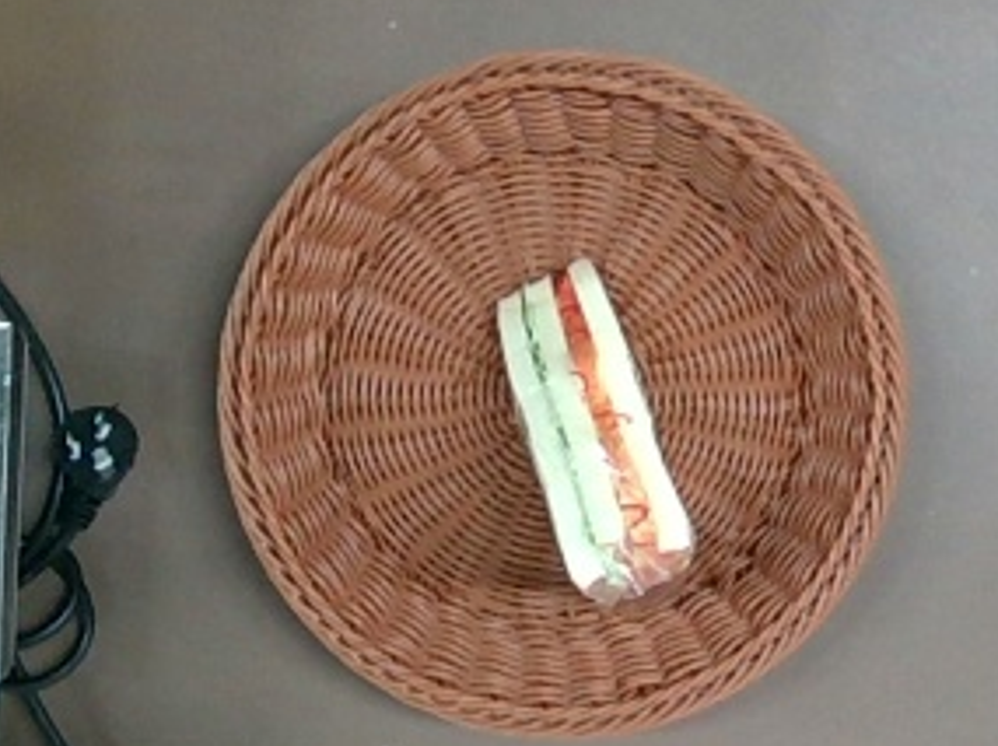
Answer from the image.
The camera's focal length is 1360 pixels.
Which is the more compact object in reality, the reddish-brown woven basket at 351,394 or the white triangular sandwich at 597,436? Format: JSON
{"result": "white triangular sandwich"}
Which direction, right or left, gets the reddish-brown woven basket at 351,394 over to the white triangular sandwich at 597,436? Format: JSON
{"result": "right"}
